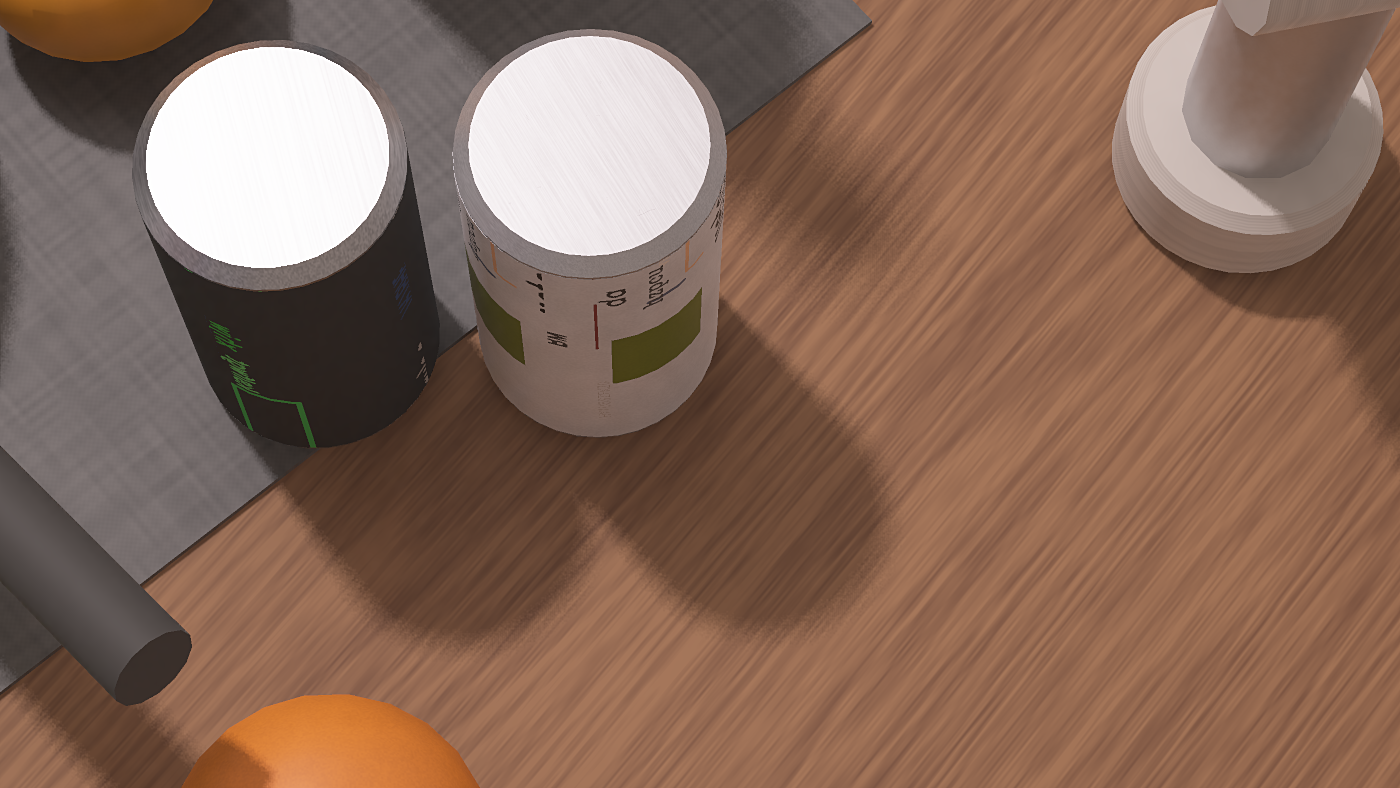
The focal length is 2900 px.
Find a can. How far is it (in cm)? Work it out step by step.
Position in the image: (291, 240)
Edge pixels: (162, 268), (420, 221)
Apparent size = √((420 - 162)² + (268 - 221)²) = 262 px
Physical size ≈ 6.4 cm
Depth = focal length · physical size / apparent size = 2900 · 6.4 / 262 = 70.8 cm
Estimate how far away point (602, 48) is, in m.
0.705
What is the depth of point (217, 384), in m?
0.776
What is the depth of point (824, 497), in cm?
79.7
